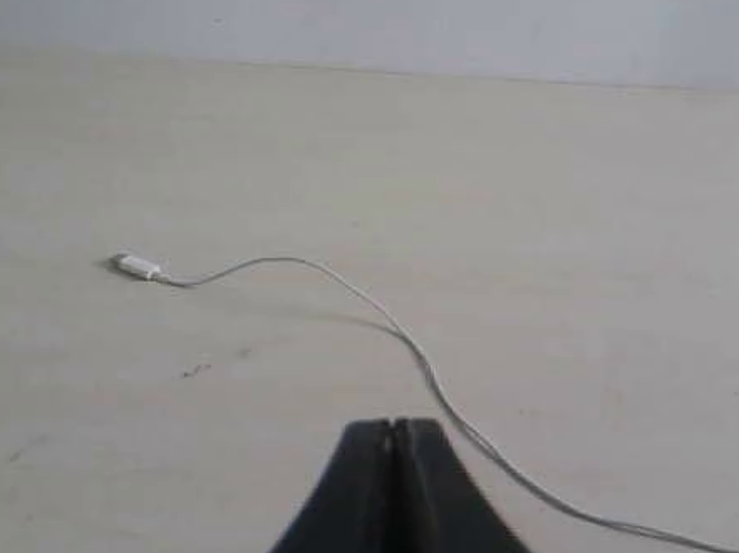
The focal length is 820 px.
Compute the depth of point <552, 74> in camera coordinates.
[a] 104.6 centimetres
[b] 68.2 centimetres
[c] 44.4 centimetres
b
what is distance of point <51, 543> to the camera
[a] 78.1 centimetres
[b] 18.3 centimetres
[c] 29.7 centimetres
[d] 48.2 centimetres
c
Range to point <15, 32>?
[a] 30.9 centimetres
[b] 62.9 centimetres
b
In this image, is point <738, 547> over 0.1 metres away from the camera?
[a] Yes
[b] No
a
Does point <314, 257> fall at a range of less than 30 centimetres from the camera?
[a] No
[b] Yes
a
